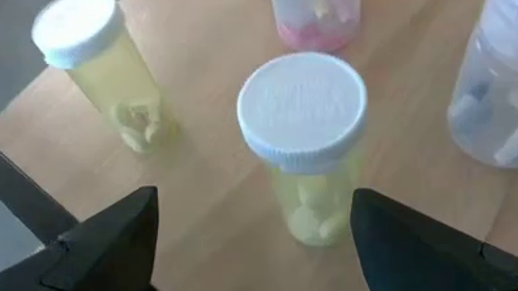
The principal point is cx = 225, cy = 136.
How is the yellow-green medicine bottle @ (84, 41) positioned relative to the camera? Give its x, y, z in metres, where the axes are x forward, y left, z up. [0.118, 0.039, 0.027]
